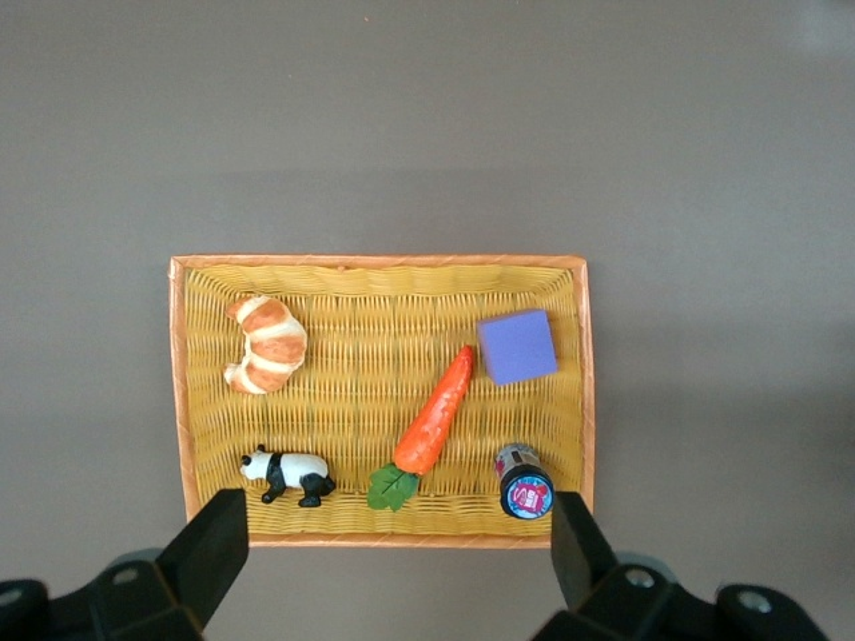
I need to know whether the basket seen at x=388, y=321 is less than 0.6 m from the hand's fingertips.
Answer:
Yes
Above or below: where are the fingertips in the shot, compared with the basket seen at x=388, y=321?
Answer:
Below
